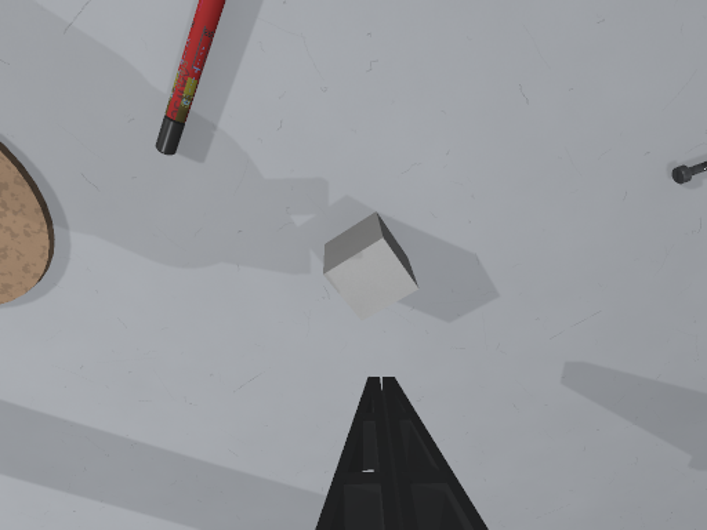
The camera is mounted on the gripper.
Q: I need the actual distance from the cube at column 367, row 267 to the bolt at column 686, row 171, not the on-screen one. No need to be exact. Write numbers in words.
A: Fourteen centimetres
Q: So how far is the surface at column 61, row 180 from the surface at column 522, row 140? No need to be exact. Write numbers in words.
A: Nineteen centimetres
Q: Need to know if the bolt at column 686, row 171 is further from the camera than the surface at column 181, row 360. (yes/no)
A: No
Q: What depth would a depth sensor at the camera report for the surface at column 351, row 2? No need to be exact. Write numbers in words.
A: Fourteen centimetres
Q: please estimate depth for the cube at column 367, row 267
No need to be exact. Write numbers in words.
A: Sixteen centimetres
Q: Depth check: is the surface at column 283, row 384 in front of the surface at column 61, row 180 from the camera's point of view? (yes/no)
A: No
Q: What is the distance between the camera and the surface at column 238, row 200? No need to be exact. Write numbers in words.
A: Seventeen centimetres
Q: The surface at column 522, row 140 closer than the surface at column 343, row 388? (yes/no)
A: Yes
